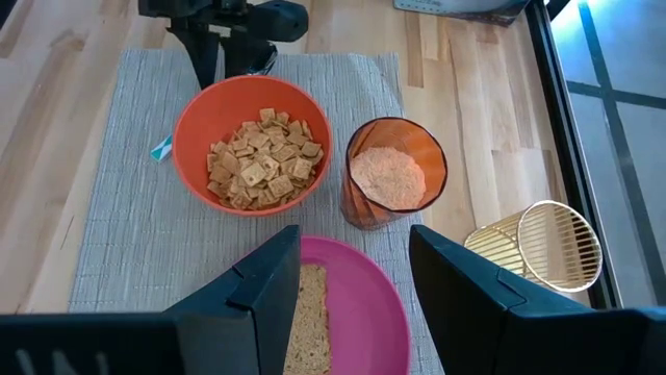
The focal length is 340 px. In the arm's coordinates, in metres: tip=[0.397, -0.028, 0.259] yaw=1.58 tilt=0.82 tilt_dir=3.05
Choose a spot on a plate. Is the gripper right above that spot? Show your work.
Plate: at (368, 328)
Spot straight below the gripper: (316, 314)
Error right in the picture ≈ 0.054 m
Error up in the picture ≈ -0.010 m
Picture right, in the arm's axes = (cos(yaw), sin(yaw)) = (cos(1.58), sin(1.58)) = (-0.009, 1.000)
Picture up, in the arm's axes = (-sin(yaw), cos(yaw)) = (-1.000, -0.009)
Move = error right * picture right + error up * picture up = 0.054 * (-0.009, 1.000) + (-0.010) * (-1.000, -0.009) = (0.010, 0.054) m
Target = tip + move = (0.397, -0.028) + (0.010, 0.054) = (0.407, 0.026) m
Distance to move = sqrt(0.010^2 + 0.054^2) = 0.055 m
Lined up (within 0.02 m)? 0.055 >= 0.02, so no
